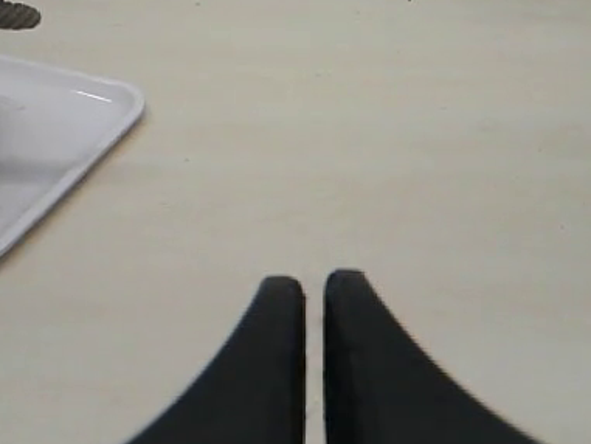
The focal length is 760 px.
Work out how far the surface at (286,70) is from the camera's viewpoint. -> About 21.8 in from the camera.
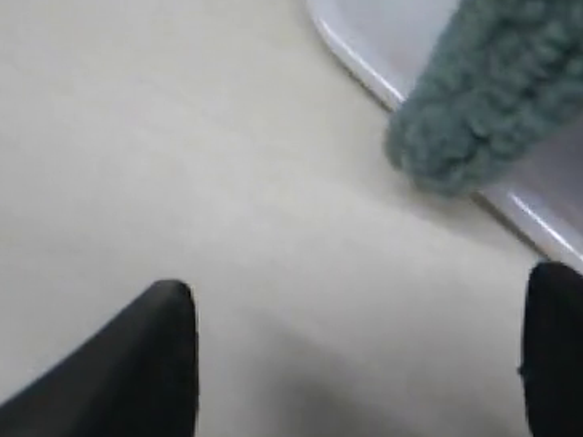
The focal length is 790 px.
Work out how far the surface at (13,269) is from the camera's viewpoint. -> About 7.3 in from the camera.
